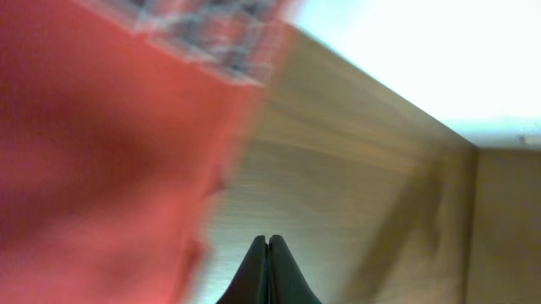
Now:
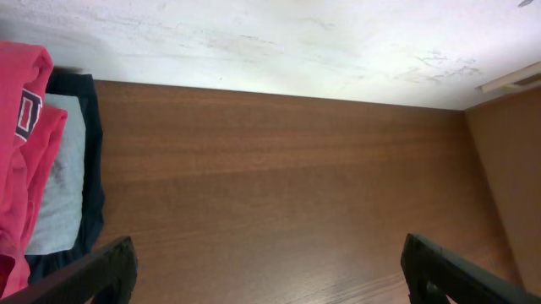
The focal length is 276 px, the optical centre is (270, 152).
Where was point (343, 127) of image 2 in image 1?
[410, 134]
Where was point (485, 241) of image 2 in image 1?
[459, 269]
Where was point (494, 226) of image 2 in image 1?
[466, 257]
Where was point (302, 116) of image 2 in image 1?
[387, 111]
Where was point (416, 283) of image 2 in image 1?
on the gripper
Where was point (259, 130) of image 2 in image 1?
[355, 113]
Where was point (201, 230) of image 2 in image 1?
[287, 213]
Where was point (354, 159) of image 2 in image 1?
[409, 170]
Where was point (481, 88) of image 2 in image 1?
[523, 138]
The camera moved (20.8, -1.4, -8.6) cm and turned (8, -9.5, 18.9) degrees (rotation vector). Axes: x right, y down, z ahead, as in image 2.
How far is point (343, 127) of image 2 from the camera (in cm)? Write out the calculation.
Same point in image 1: (410, 134)
Lens distortion: small
Corrected for the turn = (410, 134) rotated by (-8, 9.5, -18.9) degrees = (462, 116)
Shift in x = 462 - 343 = 119 px
Pixels from centre = 462 - 270 = 192 px
Depth = (focal length * move right - pixels from centre * move ahead) / shift = (276 * 20.8 - 192 * (-8.6)) / 119 = (5740.8 - (-1651.2)) / 119 = 7392 / 119 = 62.1 cm
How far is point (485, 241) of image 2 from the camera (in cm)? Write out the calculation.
Same point in image 1: (459, 269)
Lens distortion: small
Corrected for the turn = (459, 269) rotated by (-8, 9.5, -18.9) degrees = (594, 246)
Shift in x = 594 - 485 = 109 px
Pixels from centre = 594 - 270 = 324 px
Depth = (focal length * move right - pixels from centre * move ahead) / shift = (276 * 20.8 - 324 * (-8.6)) / 109 = (5740.8 - (-2786.4)) / 109 = 8527.2 / 109 = 78.2 cm
